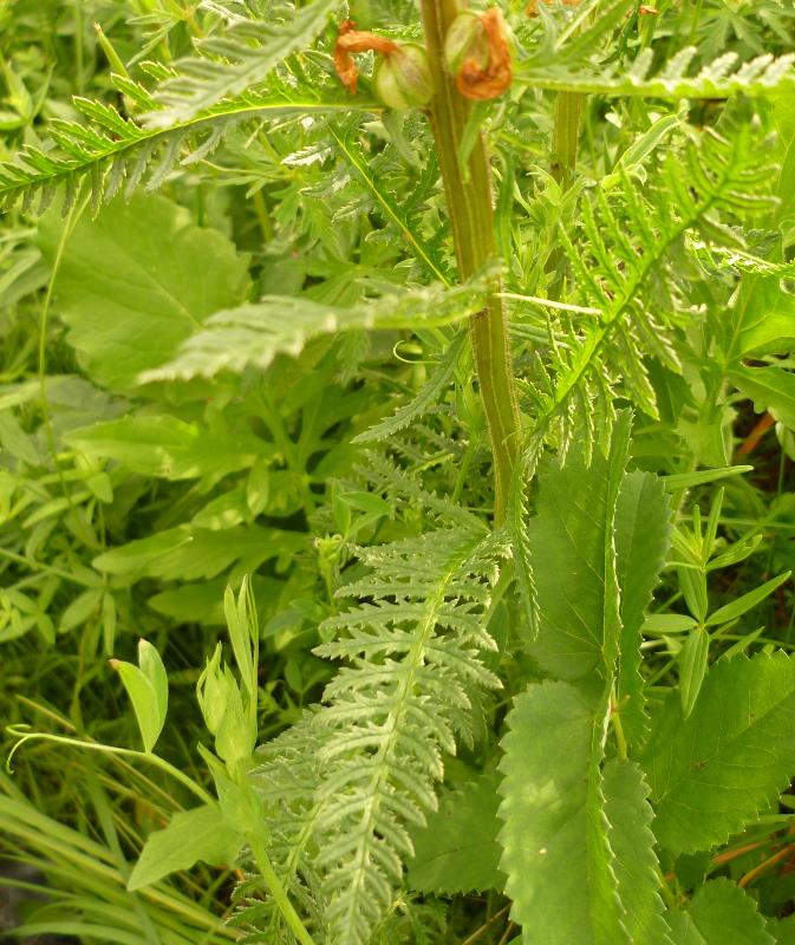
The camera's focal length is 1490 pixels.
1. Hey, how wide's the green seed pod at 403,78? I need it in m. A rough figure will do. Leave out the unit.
0.01
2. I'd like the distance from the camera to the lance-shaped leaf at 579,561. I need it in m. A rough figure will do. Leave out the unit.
0.30
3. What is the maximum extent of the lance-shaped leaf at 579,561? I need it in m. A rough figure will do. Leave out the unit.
0.06
